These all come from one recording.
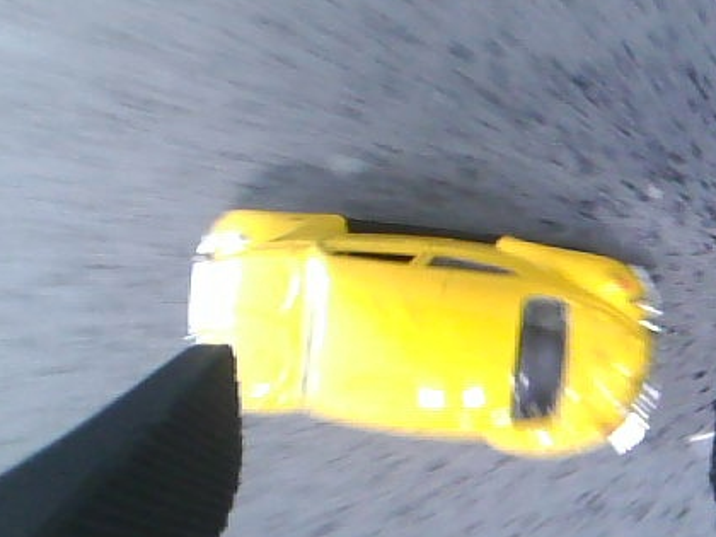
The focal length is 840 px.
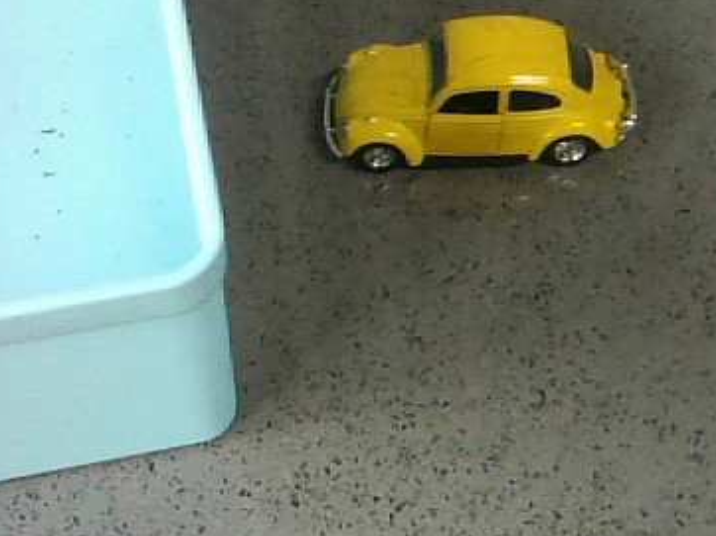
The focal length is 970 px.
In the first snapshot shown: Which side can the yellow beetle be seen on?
right
